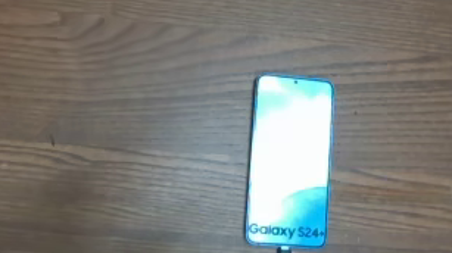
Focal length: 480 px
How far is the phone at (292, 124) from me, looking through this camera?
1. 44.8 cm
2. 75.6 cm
1.
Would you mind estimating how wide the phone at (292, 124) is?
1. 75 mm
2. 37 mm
1.
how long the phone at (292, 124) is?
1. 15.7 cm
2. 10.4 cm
1.
